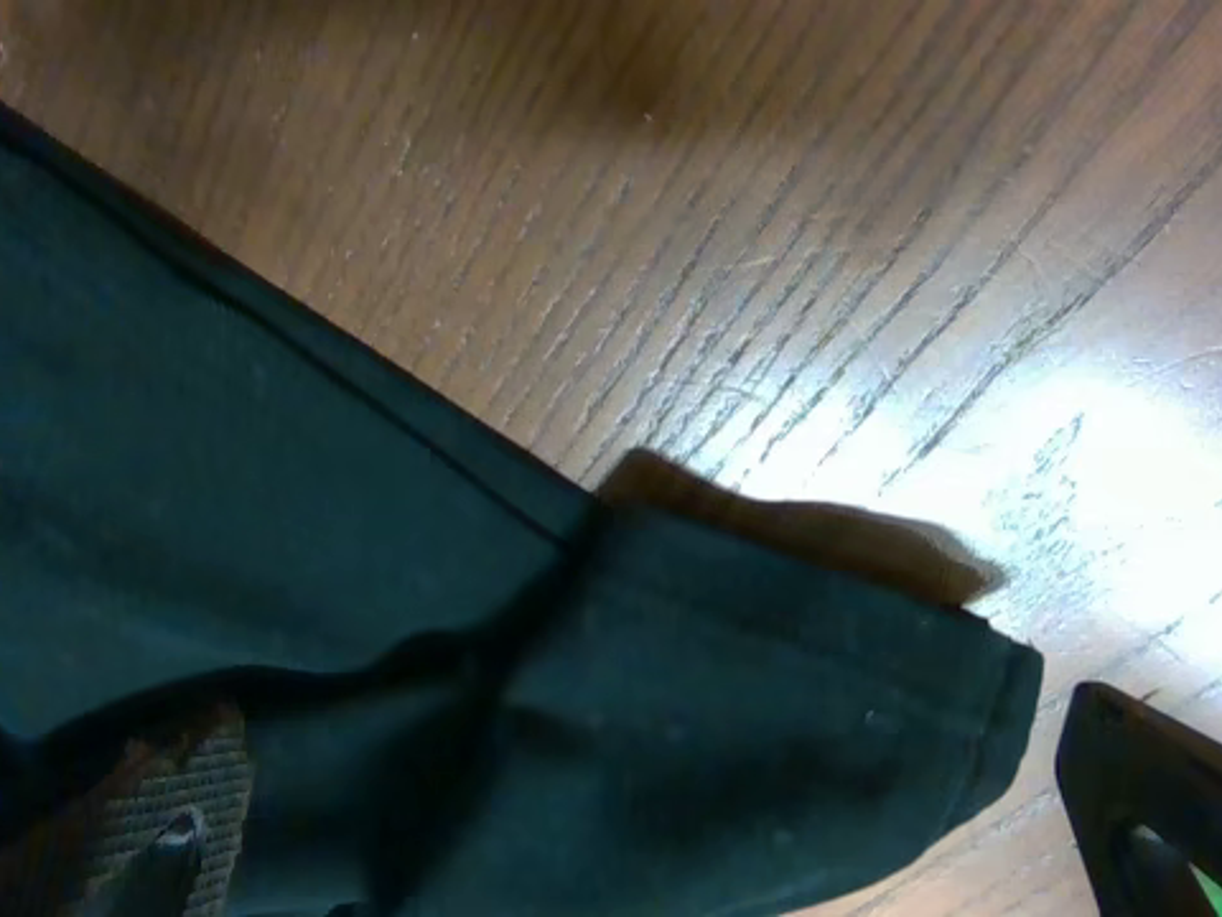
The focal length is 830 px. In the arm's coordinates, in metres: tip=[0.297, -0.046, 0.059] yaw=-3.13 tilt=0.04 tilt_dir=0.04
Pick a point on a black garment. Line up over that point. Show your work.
Black garment: pixel (650, 724)
Spot straight below the gripper: (665, 476)
Offset right in the picture ≈ -0.002 m
Offset up in the picture ≈ -0.046 m
Picture right, in the arm's axes = (cos(yaw), sin(yaw)) = (cos(-3.13), sin(-3.13)) = (-1.000, -0.012)
Picture up, in the arm's axes = (-sin(yaw), cos(yaw)) = (0.012, -1.000)
Move = offset right × picture right + offset up × picture up = -0.002 × (-1.000, -0.012) + (-0.046) × (0.012, -1.000) = (0.001, 0.046) m
Target = tip + move = (0.297, -0.046) + (0.001, 0.046) = (0.298, 0.000) m
Length of the move = √(0.001² + 0.046²) = 0.046 m
Already lined up (within 0.02 m)? 0.046 ≥ 0.02, so no
